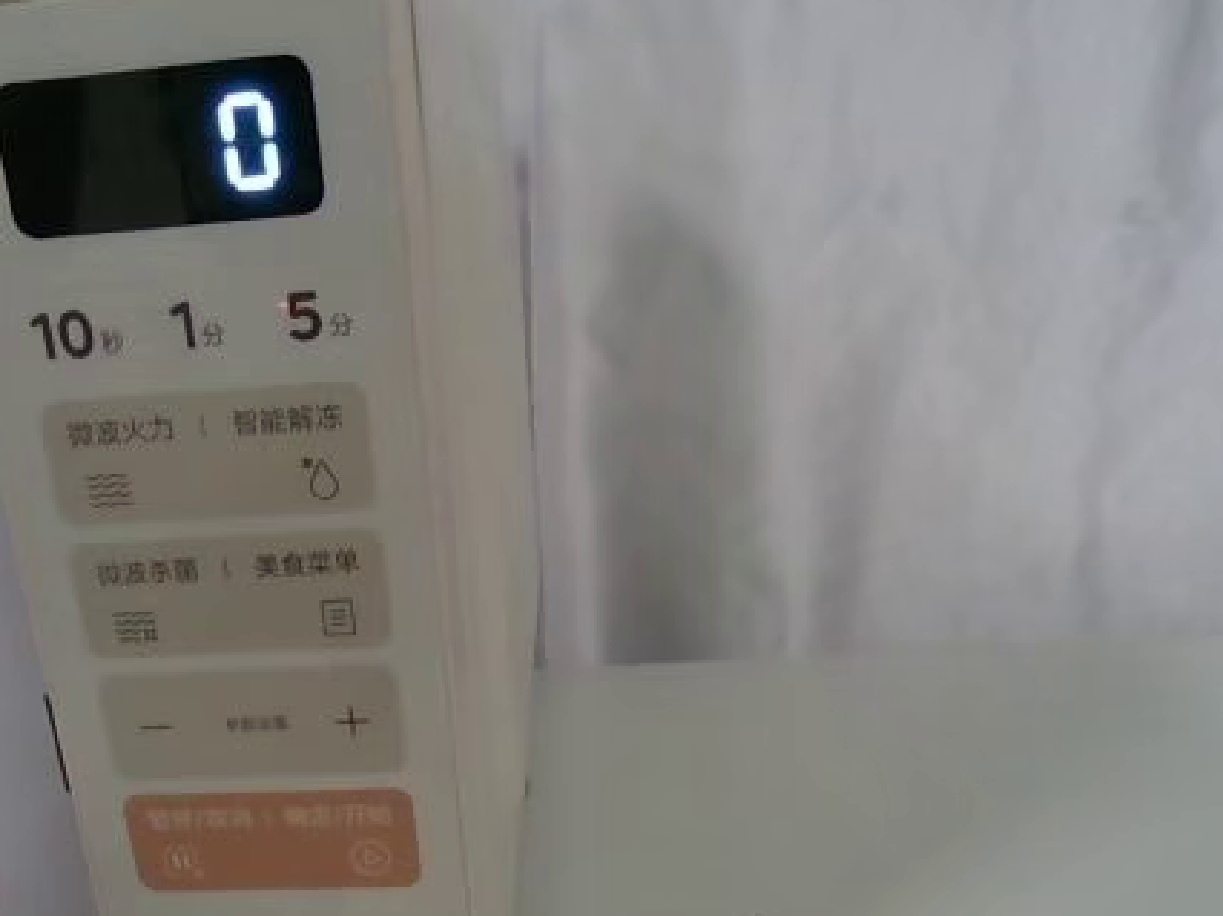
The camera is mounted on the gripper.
Camera-to-display located at [159, 142] range?
[A] 106 mm
[B] 307 mm
[C] 181 mm
-> C
I need the length of the orange key located at [271, 839].
[A] 58 mm
[B] 38 mm
[C] 25 mm
[D] 89 mm
-> A
How far is the orange key located at [271, 839] from where the picture was taken?
[A] 420 mm
[B] 227 mm
[C] 777 mm
-> B
